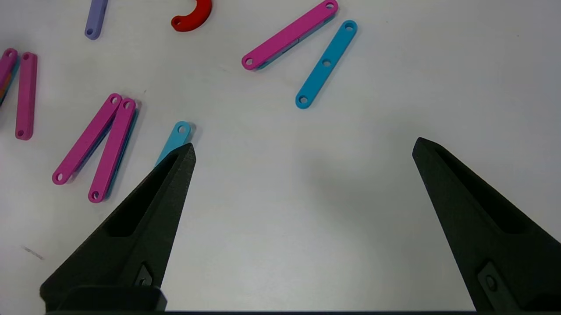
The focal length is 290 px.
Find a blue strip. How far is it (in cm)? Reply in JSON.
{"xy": [343, 37], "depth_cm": 32.0}
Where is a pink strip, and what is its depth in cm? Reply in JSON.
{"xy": [28, 68], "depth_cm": 38.8}
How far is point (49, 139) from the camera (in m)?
0.36
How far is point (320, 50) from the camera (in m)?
0.33
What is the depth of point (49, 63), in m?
0.39
